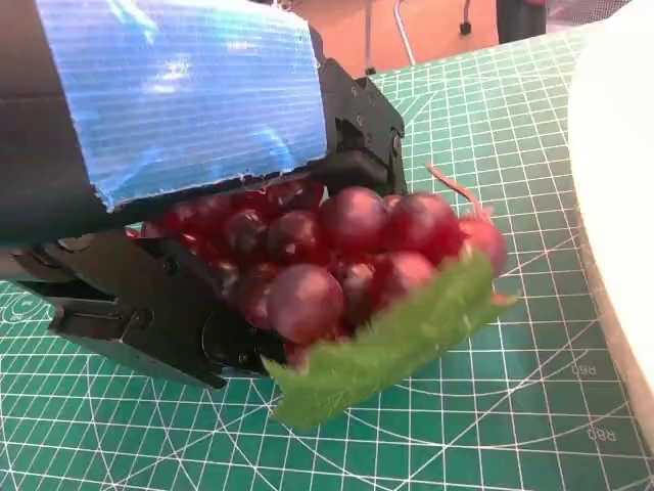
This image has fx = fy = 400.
Question: Can you tell if the point at column 483, row 347 is closer to the camera than the point at column 494, row 72?
Answer: yep

Question: How much more distant from the viewpoint is the point at column 477, row 52 than the point at column 444, row 361? Reply in plain English.
Answer: The point at column 477, row 52 is 0.132 m farther back.

Question: whats closer to the camera the point at column 549, row 216 or the point at column 523, row 90
Reply in plain English.
Answer: The nearer one is the point at column 549, row 216.

Question: Distance of the point at column 169, row 400 from camera < 0.088 m?
Answer: nope

Question: Give an estimate of the distance between the point at column 523, row 90 and the point at column 477, row 52. Reply in plain English.
Answer: Straight line: 0.062 m.

